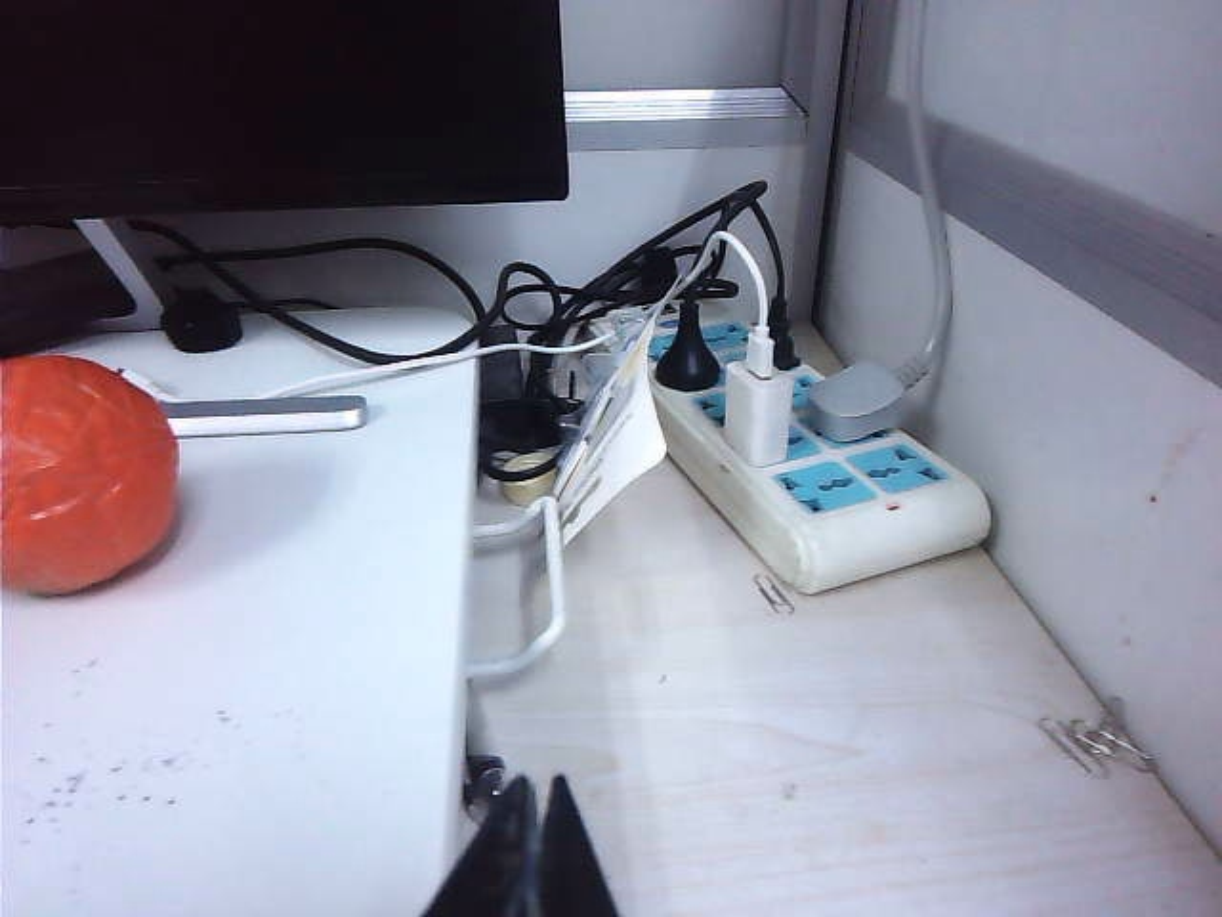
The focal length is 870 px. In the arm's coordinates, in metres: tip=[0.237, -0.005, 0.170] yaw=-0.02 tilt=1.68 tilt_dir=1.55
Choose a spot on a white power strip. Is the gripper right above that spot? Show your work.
White power strip: at (823, 470)
Where the gripper would land: below the image
Gap right in the image ≈ 0.095 m
Gap up in the image ≈ 0.301 m
Image right, in the arm's axes = (cos(yaw), sin(yaw)) = (cos(-0.02), sin(-0.02)) = (1.000, -0.020)
Image up, in the arm's axes = (-sin(yaw), cos(yaw)) = (0.020, 1.000)
Move = gap right · image right + gap up · image up = 0.095 · (1.000, -0.020) + 0.301 · (0.020, 1.000) = (0.101, 0.299) m
Goal = tip + move = (0.237, -0.005) + (0.101, 0.299) = (0.338, 0.294) m
Length of the move = √(0.101² + 0.299²) = 0.316 m
Lined up (within 0.02 m)? 0.316 ≥ 0.02, so no
